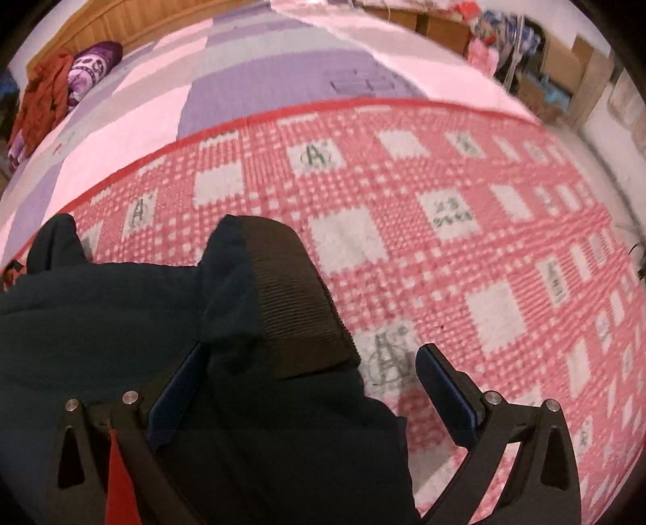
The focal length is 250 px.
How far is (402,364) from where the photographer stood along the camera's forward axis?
0.123 m

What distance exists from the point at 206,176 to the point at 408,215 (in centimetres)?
16.6

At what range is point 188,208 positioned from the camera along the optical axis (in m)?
0.175

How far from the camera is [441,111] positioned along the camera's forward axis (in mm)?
223

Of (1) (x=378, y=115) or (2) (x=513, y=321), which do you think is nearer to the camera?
(2) (x=513, y=321)

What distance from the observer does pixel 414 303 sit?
0.136 m

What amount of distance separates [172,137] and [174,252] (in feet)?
0.552

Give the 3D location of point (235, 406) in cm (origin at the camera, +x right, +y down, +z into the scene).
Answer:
(-3.3, 5.6, 8.9)

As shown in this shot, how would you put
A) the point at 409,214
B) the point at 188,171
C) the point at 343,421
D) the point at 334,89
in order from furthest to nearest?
the point at 334,89 > the point at 188,171 > the point at 409,214 > the point at 343,421

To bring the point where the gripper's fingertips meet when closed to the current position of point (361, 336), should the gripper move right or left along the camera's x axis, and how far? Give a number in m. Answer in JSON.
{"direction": "right", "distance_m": 0.024}

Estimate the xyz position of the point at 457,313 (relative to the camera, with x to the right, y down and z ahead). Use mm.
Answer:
(86, 25, 131)

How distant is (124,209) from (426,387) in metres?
0.280

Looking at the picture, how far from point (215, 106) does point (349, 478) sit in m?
0.359

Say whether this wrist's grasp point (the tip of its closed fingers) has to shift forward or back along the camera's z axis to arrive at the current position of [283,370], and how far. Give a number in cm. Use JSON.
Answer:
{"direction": "back", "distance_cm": 3.3}

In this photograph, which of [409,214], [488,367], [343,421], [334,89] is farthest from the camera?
[334,89]

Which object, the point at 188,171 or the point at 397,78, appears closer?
the point at 188,171

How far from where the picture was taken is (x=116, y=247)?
16.8 centimetres

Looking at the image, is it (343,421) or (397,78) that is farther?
(397,78)

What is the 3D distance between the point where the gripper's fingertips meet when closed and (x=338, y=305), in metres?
0.024

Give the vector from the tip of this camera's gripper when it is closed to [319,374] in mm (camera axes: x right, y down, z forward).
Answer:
(1, 6, -31)

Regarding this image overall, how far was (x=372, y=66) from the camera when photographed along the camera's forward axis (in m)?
0.281

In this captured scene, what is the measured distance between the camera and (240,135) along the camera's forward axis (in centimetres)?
20.5

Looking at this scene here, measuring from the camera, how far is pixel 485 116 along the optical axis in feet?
0.761

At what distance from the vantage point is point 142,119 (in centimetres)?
26.2

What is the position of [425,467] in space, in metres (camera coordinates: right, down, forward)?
(0.062, 0.110, 0.097)

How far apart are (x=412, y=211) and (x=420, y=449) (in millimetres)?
153
